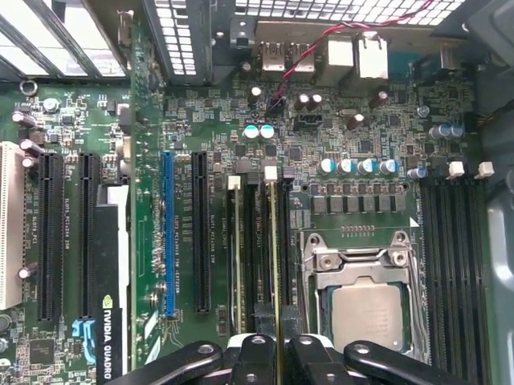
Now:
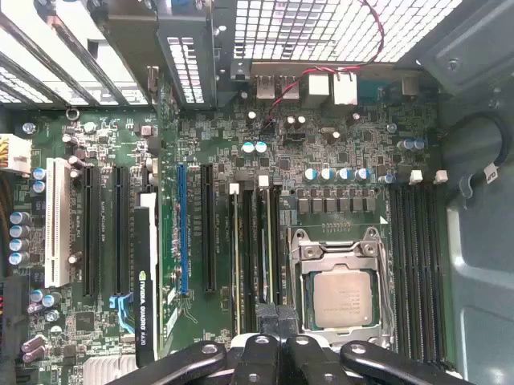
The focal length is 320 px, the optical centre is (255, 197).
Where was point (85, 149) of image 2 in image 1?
[45, 132]
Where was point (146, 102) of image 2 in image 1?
[123, 73]
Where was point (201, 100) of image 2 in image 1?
[193, 71]
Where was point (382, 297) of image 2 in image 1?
[414, 316]
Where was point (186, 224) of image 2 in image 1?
[173, 227]
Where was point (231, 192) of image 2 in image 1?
[231, 186]
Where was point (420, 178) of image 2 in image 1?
[461, 171]
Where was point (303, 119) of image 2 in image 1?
[318, 98]
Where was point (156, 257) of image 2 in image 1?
[127, 274]
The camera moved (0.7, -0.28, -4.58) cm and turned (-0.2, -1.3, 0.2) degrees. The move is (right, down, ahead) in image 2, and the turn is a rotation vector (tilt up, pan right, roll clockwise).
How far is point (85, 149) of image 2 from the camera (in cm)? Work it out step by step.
In image 1: (45, 132)
Lens distortion: small
Corrected for the turn = (45, 132) rotated by (0.2, 1.3, -0.2) degrees = (55, 132)
Disparity in x = 55 - 85 = -30 px
Pixels from centre = 55 - 255 = -200 px
Depth = (focal length * move right - pixels from centre * move ahead) / disparity = (320 * 0.7 - (-200) * (-4.58)) / (-30) = (224 - 916) / (-30) = -692 / (-30) = 23.1 cm
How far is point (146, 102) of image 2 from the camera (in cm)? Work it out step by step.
In image 1: (123, 73)
Lens distortion: small
Corrected for the turn = (123, 73) rotated by (0.2, 1.3, -0.2) degrees = (131, 73)
Disparity in y = 73 - 102 = -29 px
Pixels from centre = 73 - 197 = -124 px
Depth = (focal length * move down - pixels from centre * move ahead) / disparity = (320 * (-0.28) - (-124) * (-4.58)) / (-29) = (-89.6 - 567.92) / (-29) = -657.52 / (-29) = 22.7 cm
